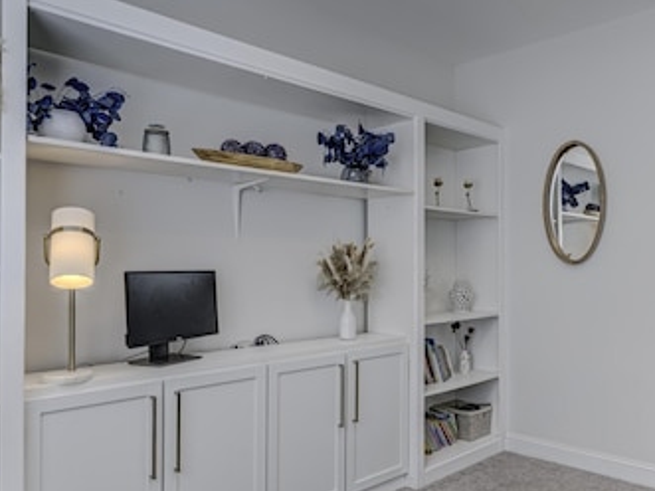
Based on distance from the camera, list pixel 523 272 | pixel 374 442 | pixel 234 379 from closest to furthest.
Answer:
pixel 234 379
pixel 374 442
pixel 523 272

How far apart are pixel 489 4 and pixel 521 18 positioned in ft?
0.89

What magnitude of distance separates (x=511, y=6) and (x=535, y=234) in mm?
1414

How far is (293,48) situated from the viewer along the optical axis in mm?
3412

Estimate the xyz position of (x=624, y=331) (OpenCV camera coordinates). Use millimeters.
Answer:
(1777, 516, 3198)

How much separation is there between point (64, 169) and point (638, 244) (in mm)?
2932

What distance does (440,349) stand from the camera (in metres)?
3.73

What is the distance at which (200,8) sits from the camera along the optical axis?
308 centimetres

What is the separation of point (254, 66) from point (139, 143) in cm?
64

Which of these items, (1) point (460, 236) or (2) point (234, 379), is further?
(1) point (460, 236)

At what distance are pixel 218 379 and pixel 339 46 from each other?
2.12 m

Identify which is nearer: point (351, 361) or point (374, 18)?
point (351, 361)

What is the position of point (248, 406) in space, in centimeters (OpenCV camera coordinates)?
(-32, 71, 264)

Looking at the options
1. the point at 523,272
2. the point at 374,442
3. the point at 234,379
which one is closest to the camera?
the point at 234,379

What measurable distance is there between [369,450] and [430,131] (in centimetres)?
195

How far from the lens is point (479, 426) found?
12.4ft

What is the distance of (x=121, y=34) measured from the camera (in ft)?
7.79

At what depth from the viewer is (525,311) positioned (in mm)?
3759

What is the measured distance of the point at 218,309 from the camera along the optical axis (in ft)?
10.0

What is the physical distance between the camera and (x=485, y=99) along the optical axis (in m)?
4.06

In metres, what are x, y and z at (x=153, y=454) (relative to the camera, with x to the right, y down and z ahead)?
(-0.64, 0.81, 2.39)

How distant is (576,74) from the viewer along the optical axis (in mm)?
3498

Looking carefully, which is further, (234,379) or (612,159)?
(612,159)
